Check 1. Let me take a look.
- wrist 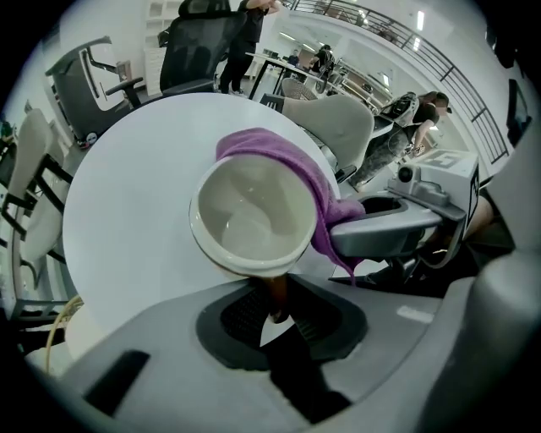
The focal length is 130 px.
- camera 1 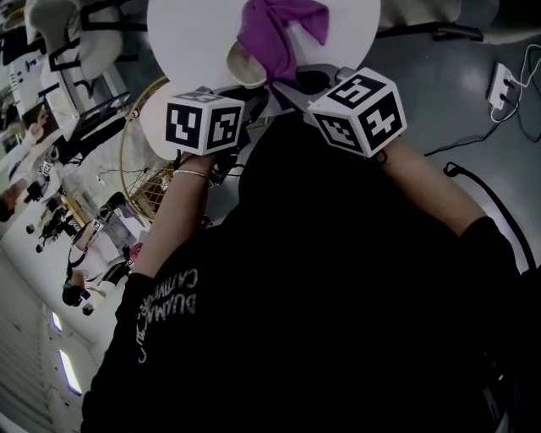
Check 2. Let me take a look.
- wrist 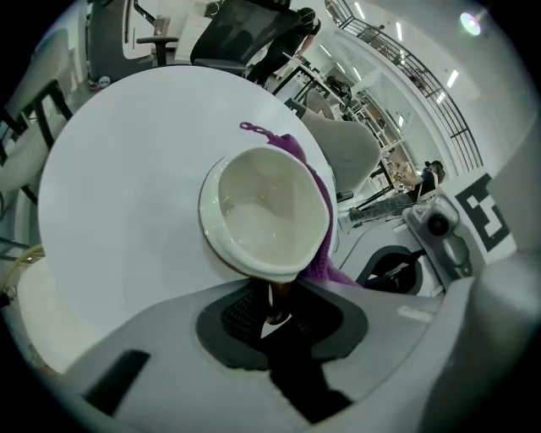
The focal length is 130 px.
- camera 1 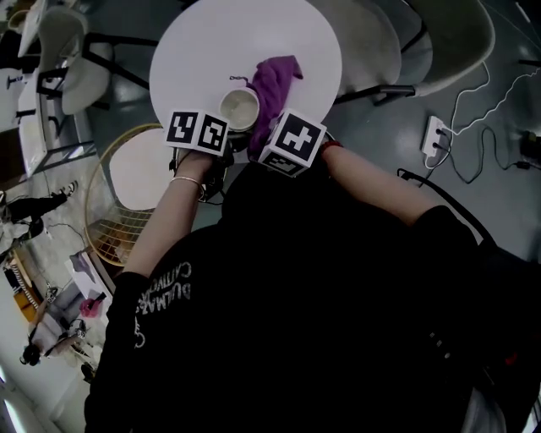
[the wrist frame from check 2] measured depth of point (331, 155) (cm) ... 59.9
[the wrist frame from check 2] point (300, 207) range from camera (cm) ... 11.8
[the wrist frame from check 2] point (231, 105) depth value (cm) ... 19.0
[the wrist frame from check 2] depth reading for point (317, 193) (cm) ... 11.0
